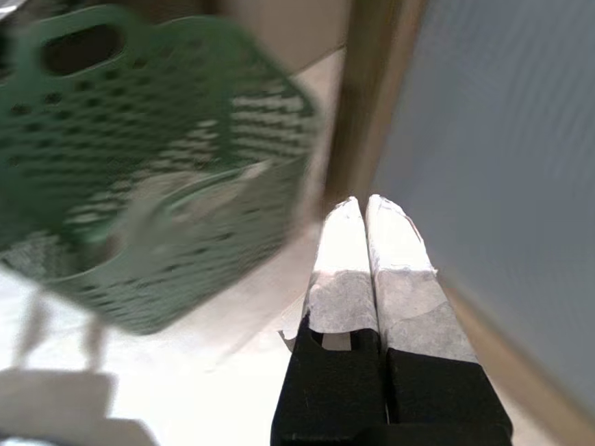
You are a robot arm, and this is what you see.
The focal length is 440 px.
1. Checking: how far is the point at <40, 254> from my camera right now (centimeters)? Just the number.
55.5
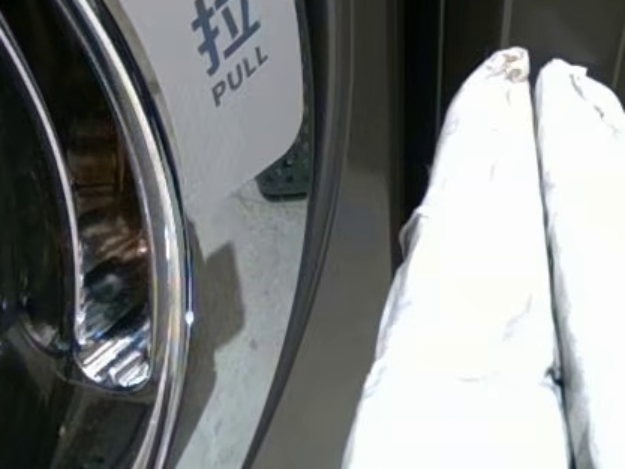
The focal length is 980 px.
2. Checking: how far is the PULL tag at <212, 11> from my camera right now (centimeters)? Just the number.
23.6
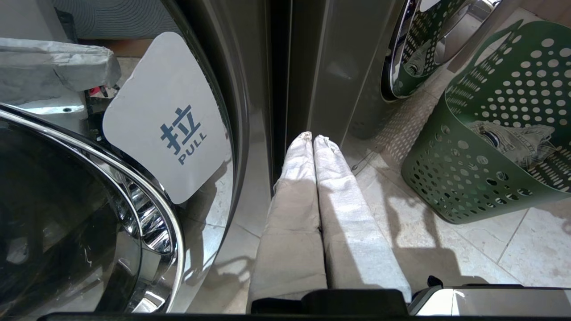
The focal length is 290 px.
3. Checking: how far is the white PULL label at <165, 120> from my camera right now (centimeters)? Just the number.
13.8
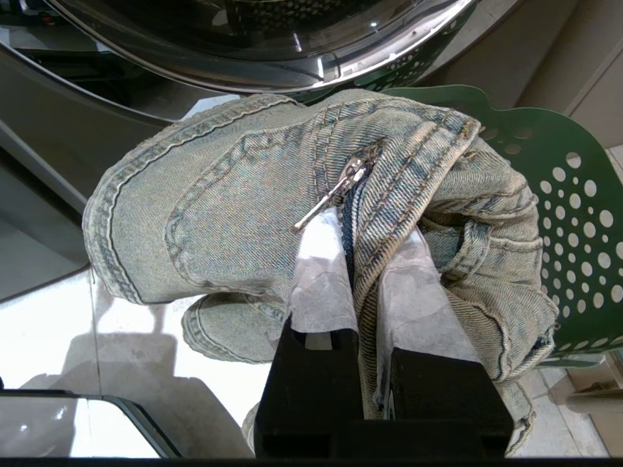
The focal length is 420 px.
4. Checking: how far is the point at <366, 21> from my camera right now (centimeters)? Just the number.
40.0
